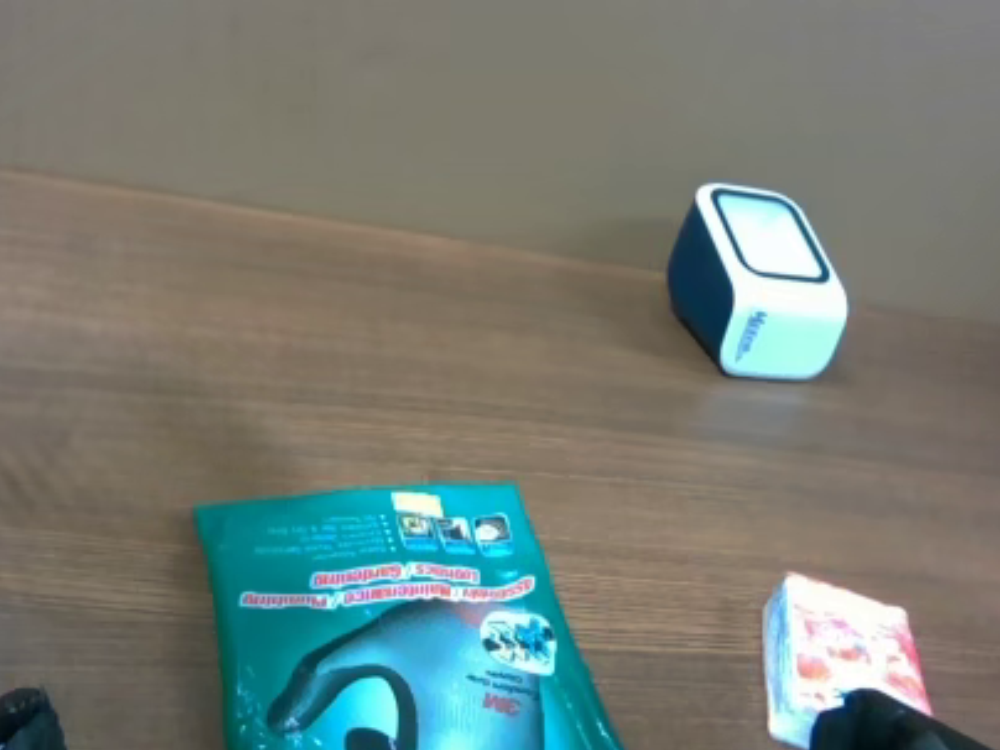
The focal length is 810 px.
the white barcode scanner measured width = 12 centimeters
